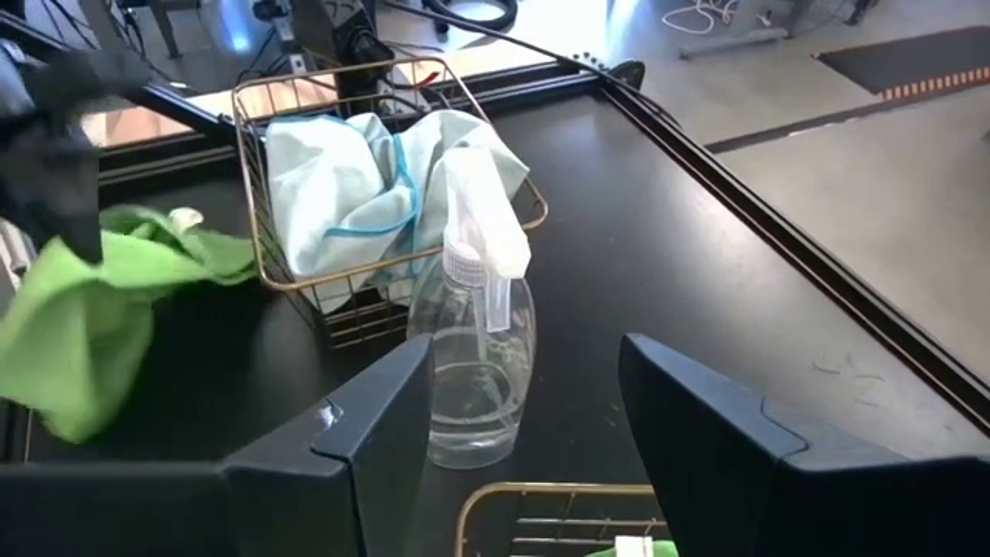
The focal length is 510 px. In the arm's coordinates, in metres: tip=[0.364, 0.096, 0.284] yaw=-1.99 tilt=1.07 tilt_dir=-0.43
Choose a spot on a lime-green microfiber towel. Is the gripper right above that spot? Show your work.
Lime-green microfiber towel: pixel (78, 324)
Going straight down, the gripper lands: below the picture
Offset right in the picture ~ -0.283 m
Offset up in the picture ~ 0.133 m
Picture right, in the arm's axes = (cos(yaw), sin(yaw)) = (cos(-1.99), sin(-1.99)) = (-0.407, -0.913)
Picture up, in the arm's axes = (-sin(yaw), cos(yaw)) = (0.913, -0.407)
Move = offset right * picture right + offset up * picture up = -0.283 * (-0.407, -0.913) + 0.133 * (0.913, -0.407) = (0.237, 0.204) m
New position = tip + move = (0.364, 0.096) + (0.237, 0.204) = (0.601, 0.300) m
Length of the move = sqrt(0.237**2 + 0.204**2) = 0.313 m
Lined up (within 0.02 m)? 0.313 >= 0.02, so no
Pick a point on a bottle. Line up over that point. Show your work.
Bottle: pixel (469, 384)
Going straight down, the gripper lands: below the picture
Offset right in the picture ~ -0.023 m
Offset up in the picture ~ 0.094 m
Picture right, in the arm's axes = (cos(yaw), sin(yaw)) = (cos(-1.99), sin(-1.99)) = (-0.407, -0.913)
Picture up, in the arm's axes = (-sin(yaw), cos(yaw)) = (0.913, -0.407)
Move = offset right * picture right + offset up * picture up = -0.023 * (-0.407, -0.913) + 0.094 * (0.913, -0.407) = (0.095, -0.017) m
New position = tip + move = (0.364, 0.096) + (0.095, -0.017) = (0.459, 0.079) m
Length of the move = sqrt(0.095**2 + (-0.017)**2) = 0.097 m
Lined up already (within 0.02 m)? 0.097 >= 0.02, so no
